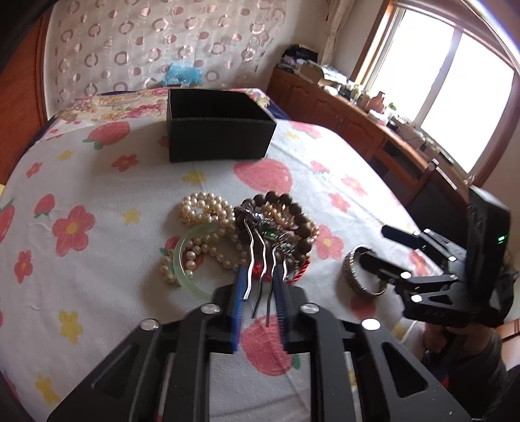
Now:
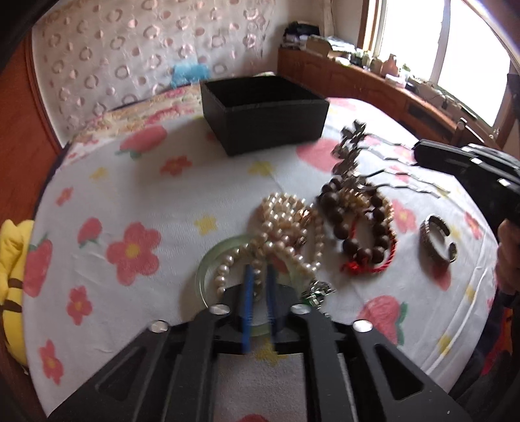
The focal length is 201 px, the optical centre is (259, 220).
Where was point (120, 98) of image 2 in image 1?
[112, 84]
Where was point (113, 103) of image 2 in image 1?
[105, 87]
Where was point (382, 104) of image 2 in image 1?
[359, 138]
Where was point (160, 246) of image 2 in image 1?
[92, 229]
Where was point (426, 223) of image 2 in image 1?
[352, 253]
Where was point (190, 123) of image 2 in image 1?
[152, 125]
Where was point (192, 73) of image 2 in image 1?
[185, 75]
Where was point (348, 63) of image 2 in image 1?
[335, 94]
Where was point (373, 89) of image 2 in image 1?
[354, 122]
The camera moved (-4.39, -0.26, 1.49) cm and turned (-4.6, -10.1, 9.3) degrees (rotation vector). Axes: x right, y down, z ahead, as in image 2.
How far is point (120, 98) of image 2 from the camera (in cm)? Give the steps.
Match in image 1: (112, 84)
Lens distortion: too large to triangulate
Estimated depth: about 127.6 cm
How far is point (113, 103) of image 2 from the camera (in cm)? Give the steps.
Match in image 1: (105, 87)
Lens distortion: too large to triangulate
Estimated depth: about 127.0 cm
